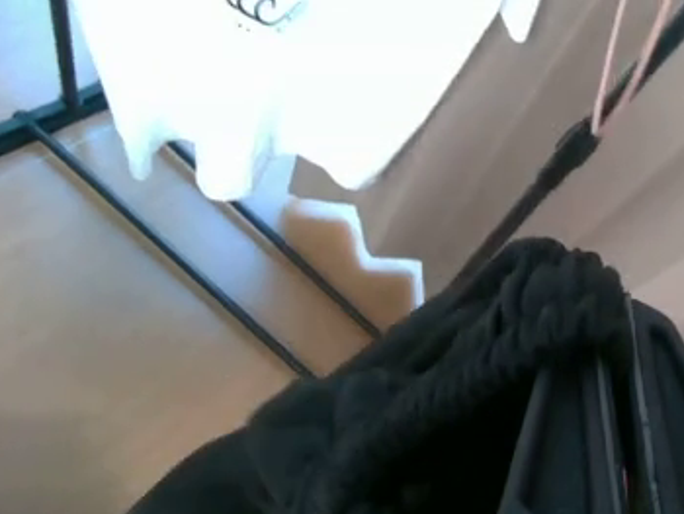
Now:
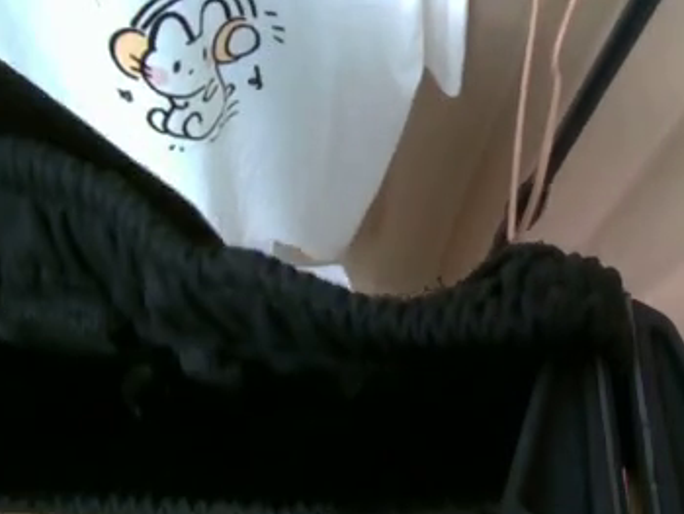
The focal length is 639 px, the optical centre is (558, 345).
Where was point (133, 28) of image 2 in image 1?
out of view
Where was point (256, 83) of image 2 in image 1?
out of view
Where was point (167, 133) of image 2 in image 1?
[239, 10]
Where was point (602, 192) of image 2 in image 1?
[639, 164]
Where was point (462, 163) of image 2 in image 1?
[505, 115]
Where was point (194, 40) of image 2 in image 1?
out of view
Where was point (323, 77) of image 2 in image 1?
out of view
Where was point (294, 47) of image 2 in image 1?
out of view
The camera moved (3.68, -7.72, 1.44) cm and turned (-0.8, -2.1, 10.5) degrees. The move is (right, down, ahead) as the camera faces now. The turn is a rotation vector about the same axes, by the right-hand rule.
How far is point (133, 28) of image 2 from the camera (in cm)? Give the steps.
In image 1: out of view, so can't triangulate
Depth by eye ≈ 56.3 cm
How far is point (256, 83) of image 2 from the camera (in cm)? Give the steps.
In image 1: out of view, so can't triangulate
Depth by eye ≈ 72.4 cm
